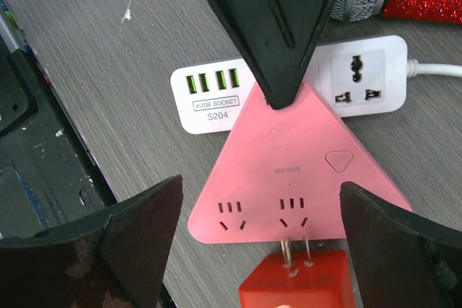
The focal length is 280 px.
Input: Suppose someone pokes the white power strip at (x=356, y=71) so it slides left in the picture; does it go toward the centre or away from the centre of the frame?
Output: toward the centre
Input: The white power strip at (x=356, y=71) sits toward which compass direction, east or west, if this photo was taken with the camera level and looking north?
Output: east
